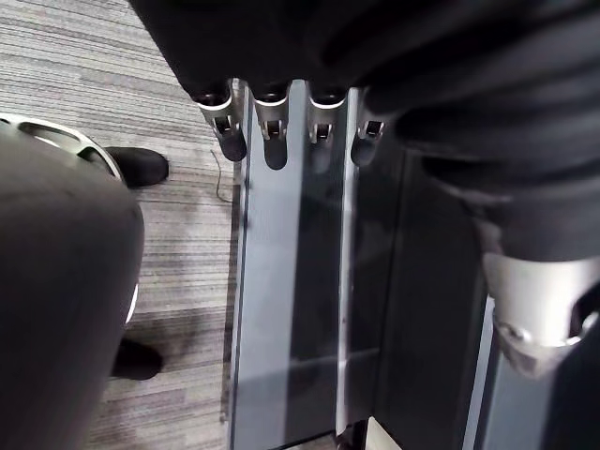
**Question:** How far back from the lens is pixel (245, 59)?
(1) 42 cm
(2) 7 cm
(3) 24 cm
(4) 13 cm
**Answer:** (2)

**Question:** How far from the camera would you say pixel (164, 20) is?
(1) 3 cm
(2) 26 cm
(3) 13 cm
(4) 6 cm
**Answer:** (4)

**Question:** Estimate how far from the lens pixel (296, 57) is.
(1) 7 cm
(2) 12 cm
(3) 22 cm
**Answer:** (1)

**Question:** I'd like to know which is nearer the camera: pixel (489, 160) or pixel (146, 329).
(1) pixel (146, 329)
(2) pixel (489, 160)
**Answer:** (2)

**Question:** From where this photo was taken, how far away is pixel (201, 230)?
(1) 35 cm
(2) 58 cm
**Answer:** (2)

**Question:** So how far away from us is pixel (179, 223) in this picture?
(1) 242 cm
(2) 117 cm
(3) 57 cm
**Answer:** (3)

